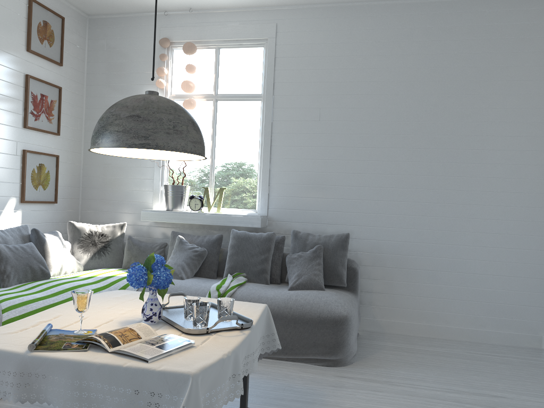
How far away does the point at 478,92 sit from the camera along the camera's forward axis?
504 centimetres

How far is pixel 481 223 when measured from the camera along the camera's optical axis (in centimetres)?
505

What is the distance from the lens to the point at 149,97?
7.60ft

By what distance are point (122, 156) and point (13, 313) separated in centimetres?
159

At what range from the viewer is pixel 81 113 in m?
6.07

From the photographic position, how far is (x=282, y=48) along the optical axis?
5.52 meters

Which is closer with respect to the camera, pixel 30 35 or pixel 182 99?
pixel 30 35

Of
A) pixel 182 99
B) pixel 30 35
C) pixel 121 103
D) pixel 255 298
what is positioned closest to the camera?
pixel 121 103

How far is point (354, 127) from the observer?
17.5ft

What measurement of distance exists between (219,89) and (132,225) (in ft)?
6.65

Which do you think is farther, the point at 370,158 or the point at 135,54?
the point at 135,54

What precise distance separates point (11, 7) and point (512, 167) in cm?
548

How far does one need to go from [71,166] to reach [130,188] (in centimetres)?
79

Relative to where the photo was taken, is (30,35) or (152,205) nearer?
(30,35)

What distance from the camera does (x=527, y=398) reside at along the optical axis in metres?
3.53

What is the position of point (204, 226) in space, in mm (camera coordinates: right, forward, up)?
(-821, 5755, -171)

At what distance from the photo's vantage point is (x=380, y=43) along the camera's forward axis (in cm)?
527

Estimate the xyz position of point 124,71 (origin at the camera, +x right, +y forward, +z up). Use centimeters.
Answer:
(-187, 599, 179)

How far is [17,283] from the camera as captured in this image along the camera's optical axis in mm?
4169

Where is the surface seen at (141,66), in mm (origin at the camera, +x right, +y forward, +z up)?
(-1650, 5935, 1845)

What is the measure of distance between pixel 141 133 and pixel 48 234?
10.8ft

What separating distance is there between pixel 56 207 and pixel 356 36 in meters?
4.08

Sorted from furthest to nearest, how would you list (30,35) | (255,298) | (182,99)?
(182,99)
(30,35)
(255,298)
